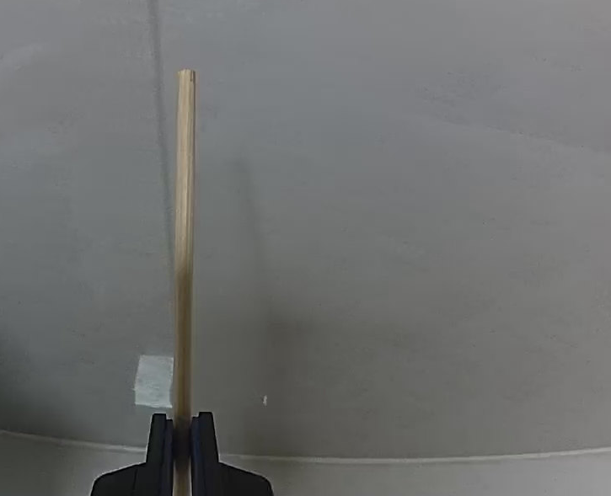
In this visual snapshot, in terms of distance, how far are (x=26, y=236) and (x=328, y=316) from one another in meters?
0.147

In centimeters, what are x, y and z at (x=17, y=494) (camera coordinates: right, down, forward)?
(-19.9, 17.6, 29.6)

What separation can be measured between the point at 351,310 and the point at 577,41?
160mm

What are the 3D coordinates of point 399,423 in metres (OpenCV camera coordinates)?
(0.066, 0.113, 0.329)

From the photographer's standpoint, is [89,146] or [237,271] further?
[237,271]

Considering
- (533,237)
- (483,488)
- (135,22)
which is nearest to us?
(135,22)

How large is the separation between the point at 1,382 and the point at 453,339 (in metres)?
0.277

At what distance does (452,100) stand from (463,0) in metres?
0.038

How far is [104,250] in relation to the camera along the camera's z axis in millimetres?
216

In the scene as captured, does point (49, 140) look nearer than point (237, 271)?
Yes

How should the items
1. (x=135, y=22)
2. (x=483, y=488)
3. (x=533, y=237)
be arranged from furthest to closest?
1. (x=483, y=488)
2. (x=533, y=237)
3. (x=135, y=22)

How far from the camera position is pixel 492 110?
0.182 meters

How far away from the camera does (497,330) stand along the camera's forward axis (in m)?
0.268

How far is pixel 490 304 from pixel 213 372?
0.155m

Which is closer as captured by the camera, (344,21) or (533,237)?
(344,21)

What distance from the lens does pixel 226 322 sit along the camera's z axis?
0.252 metres

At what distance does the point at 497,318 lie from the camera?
0.858 feet

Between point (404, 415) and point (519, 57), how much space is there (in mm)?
233

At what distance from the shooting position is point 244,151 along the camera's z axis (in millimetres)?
189

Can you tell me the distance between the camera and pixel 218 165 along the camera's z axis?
192 millimetres

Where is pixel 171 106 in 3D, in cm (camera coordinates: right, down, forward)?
(-4.5, -5.1, 17.4)

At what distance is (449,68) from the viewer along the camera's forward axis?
0.171 m

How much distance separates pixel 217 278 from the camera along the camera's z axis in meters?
0.232
